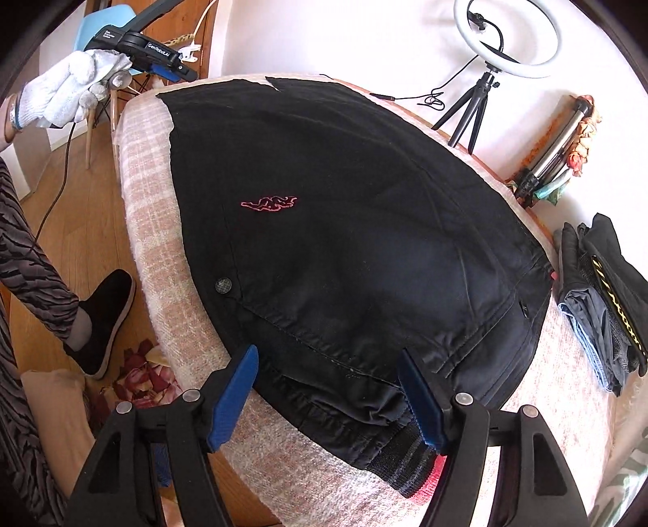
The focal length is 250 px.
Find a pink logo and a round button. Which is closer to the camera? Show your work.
Pink logo: pixel (269, 202), depth ≈ 16.9 cm
Round button: pixel (224, 284), depth ≈ 13.1 cm
Comparison: 13.1 < 16.9
Answer: round button
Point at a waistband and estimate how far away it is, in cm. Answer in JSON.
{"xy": [408, 461], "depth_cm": 9.9}
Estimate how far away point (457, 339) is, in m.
0.148
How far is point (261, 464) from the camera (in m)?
0.094
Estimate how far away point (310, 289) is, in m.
0.142
